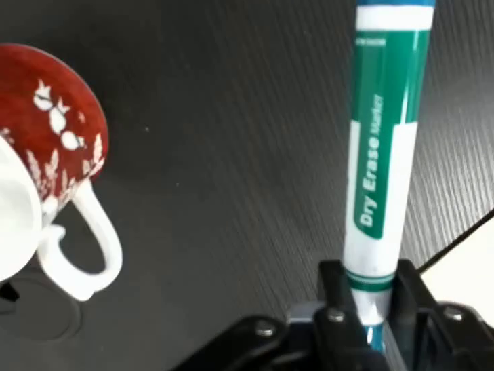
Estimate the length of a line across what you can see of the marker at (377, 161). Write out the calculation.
Real size ≈ 1.7 cm
Edge pixels: (348, 157), (412, 166)
Apparent size = √((412 - 348)² + (166 - 157)²) = 65 px
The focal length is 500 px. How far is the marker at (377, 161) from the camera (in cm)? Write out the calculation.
Distance = focal length · real size / apparent size = 500 · 1.7 / 65 = 13.1 cm
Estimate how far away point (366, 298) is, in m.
0.156
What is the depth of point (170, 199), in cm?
29.8
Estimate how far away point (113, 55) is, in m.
0.256
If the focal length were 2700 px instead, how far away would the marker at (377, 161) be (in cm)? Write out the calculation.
Distance = focal length · real size / apparent size = 2700 · 1.7 / 65 = 70.6 cm
